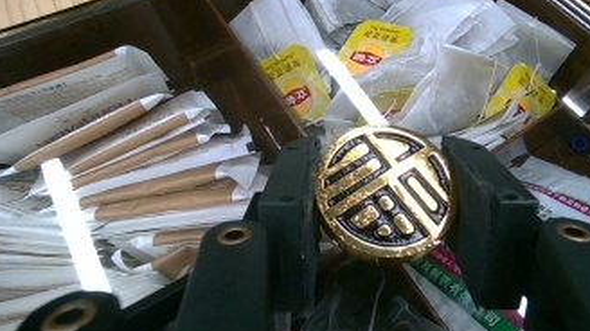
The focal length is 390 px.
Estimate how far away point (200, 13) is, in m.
0.17
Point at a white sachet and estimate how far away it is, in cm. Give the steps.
Position in the image: (4, 108)
Opposite edges: (56, 70), (67, 104)
Span in the image = sqrt((67 - 56)^2 + (104 - 70)^2) = 36 px
Physical span ≈ 1.3 cm
Depth = focal length * physical span / span in the image = 390 * 1.3 / 36 = 14.1 cm
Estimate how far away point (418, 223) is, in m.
0.07
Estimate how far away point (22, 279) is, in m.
0.10
